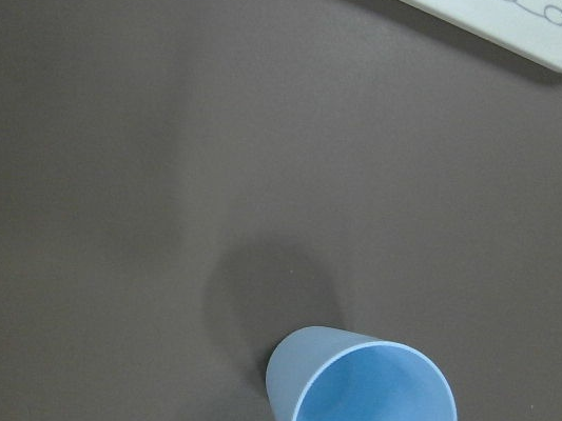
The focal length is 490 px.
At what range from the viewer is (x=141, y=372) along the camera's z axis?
24.4 cm

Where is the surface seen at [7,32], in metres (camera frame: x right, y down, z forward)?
(-0.134, -0.088, 0.236)

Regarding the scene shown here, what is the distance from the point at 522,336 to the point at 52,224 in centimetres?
27.6

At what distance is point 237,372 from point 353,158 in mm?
133

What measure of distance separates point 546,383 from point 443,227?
0.118 metres

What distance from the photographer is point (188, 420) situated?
24.8cm

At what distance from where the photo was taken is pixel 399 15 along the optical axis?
29.1cm

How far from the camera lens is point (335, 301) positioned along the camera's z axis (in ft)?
0.893

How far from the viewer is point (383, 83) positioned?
287 mm

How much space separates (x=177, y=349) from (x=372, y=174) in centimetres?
14.4

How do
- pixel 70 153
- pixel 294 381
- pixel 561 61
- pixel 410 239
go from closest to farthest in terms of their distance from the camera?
pixel 294 381
pixel 70 153
pixel 410 239
pixel 561 61

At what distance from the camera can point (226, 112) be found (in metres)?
0.262

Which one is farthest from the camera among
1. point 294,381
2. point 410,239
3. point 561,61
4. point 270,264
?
point 561,61

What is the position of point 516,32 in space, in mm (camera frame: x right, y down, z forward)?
(145, -110, 308)

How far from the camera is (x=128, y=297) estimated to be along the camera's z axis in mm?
244

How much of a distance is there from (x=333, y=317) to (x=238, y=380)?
0.201 feet

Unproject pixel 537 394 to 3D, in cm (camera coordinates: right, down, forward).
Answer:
(15.6, 11.2, 30.3)

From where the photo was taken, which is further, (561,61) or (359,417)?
(561,61)

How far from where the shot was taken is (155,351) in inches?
9.69

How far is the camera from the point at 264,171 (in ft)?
0.872

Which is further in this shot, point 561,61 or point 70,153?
point 561,61

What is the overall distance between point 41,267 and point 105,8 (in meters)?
0.135

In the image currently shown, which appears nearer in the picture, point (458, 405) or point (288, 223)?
point (288, 223)
